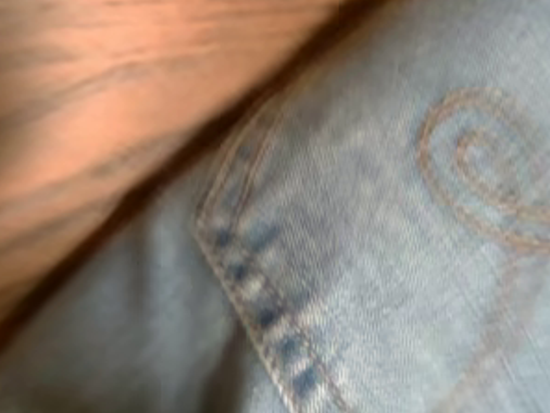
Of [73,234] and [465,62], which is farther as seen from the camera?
[465,62]

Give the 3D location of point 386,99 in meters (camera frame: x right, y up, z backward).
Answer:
(0.030, 0.029, -0.172)

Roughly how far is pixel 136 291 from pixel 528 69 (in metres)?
0.135

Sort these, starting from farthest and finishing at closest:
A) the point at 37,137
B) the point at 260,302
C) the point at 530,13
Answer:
the point at 530,13 > the point at 260,302 > the point at 37,137

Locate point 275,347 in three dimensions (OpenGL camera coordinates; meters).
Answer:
(0.000, -0.039, -0.167)

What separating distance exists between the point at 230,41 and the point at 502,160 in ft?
0.308

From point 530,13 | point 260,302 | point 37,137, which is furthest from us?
point 530,13

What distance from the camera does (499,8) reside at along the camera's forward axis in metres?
0.183

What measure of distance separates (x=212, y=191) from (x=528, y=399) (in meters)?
0.153

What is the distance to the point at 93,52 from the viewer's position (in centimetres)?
14.0

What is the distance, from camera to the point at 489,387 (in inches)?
8.47

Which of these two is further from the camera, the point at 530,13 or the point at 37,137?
the point at 530,13

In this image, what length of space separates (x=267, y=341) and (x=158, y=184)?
0.053m

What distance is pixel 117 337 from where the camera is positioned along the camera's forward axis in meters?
0.149

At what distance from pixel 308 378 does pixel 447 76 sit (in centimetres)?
9.5

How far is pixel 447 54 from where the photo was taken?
17.8 cm

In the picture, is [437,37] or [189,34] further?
[437,37]

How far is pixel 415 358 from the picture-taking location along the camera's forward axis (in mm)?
191

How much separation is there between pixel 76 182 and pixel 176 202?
0.025m

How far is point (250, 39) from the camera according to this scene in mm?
157

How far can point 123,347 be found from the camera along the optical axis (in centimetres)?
15.0

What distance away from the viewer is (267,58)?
16.0cm

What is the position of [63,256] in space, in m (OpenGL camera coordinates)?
(-0.052, -0.012, -0.144)
